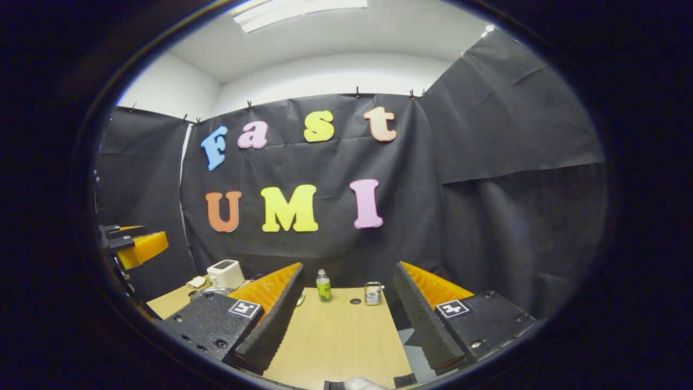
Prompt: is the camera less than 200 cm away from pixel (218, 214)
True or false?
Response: true

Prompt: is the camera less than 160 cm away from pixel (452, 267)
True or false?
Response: true

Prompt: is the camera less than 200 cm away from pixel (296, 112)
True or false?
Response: true

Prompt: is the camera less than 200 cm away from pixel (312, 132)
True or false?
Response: true

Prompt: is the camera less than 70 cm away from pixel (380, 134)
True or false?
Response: false

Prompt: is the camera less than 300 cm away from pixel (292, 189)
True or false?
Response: true

